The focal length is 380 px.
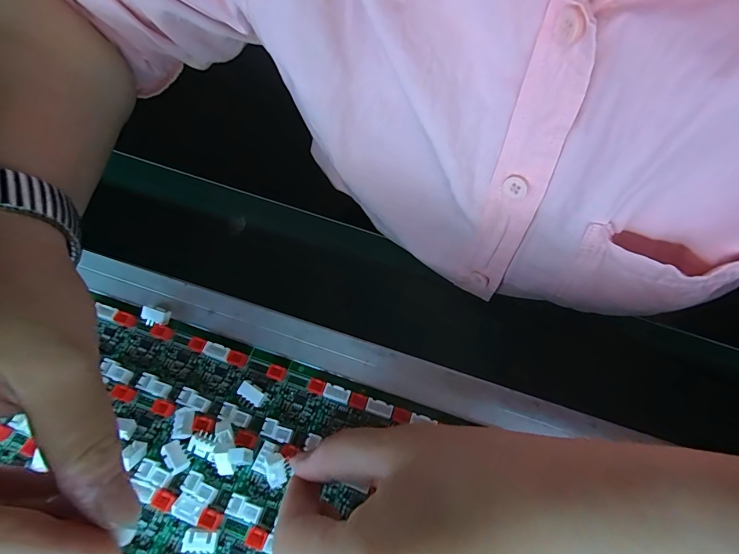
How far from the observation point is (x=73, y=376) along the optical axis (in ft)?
0.415

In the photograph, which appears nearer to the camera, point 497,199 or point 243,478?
point 243,478

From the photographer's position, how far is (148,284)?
21.9cm

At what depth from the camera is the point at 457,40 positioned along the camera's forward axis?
0.538 feet

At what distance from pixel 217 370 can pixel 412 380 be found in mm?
101

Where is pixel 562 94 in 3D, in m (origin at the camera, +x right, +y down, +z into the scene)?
(0.080, -0.076, 0.156)

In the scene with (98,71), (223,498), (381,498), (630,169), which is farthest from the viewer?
(98,71)

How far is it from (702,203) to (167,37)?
0.289 metres

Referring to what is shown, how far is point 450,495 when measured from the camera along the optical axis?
0.347 feet

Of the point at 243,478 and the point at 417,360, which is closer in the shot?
the point at 243,478

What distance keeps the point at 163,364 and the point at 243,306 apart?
0.161 feet

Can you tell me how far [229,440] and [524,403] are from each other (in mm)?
145

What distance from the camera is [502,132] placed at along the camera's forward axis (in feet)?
0.593

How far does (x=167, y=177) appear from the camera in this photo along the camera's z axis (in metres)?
0.258

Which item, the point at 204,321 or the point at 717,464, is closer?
the point at 717,464

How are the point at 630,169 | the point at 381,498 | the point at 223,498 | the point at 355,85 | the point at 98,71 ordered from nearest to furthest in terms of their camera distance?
the point at 381,498 → the point at 630,169 → the point at 223,498 → the point at 355,85 → the point at 98,71

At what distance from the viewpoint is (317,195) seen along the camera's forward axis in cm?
72.6

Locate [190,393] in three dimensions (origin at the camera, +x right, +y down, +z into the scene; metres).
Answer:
(-0.088, 0.057, 0.188)

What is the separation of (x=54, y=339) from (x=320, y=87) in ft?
0.513

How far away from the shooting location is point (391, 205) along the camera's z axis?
0.242m

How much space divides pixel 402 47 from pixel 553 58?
0.062 meters

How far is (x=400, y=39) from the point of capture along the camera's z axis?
0.539 ft

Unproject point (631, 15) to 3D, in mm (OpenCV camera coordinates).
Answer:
(91, -90, 130)
